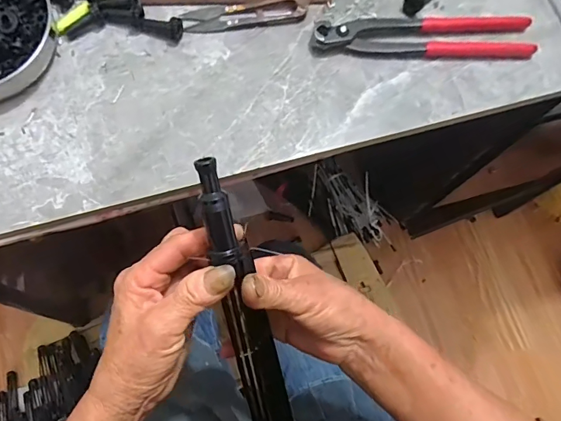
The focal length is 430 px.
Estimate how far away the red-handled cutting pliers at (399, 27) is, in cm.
38.6
